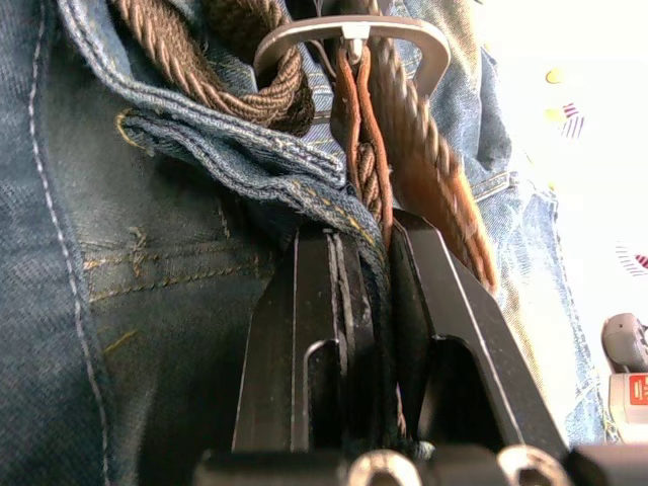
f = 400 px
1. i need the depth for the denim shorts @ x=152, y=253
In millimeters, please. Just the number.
91
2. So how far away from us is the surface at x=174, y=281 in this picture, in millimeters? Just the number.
92
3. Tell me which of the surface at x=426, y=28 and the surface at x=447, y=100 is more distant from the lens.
surface at x=447, y=100
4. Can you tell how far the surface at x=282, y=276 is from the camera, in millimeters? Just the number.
70
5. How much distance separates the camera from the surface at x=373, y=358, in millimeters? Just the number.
66
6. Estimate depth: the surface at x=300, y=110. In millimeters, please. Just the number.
104
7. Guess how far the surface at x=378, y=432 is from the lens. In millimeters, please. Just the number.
68
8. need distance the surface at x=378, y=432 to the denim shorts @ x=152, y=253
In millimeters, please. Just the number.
62
